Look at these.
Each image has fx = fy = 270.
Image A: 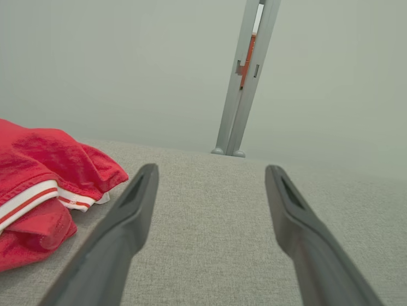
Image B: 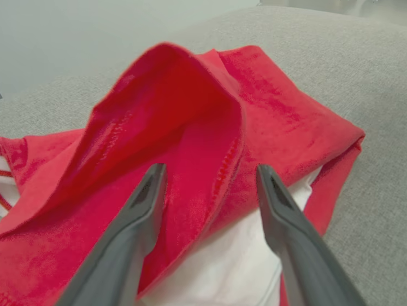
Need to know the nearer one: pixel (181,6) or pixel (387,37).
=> pixel (387,37)
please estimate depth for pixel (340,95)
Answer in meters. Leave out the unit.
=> 0.266
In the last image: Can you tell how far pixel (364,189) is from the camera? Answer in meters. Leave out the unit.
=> 0.183
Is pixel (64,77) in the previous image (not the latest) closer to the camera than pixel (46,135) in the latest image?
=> no
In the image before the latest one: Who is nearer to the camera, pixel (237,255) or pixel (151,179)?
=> pixel (151,179)
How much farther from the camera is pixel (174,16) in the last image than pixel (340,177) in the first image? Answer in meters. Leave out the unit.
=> 0.306
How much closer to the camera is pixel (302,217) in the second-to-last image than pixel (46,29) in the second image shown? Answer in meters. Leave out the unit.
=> 0.506
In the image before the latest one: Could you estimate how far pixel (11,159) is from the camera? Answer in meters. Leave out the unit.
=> 0.214
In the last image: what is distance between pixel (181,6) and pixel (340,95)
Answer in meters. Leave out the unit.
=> 0.703
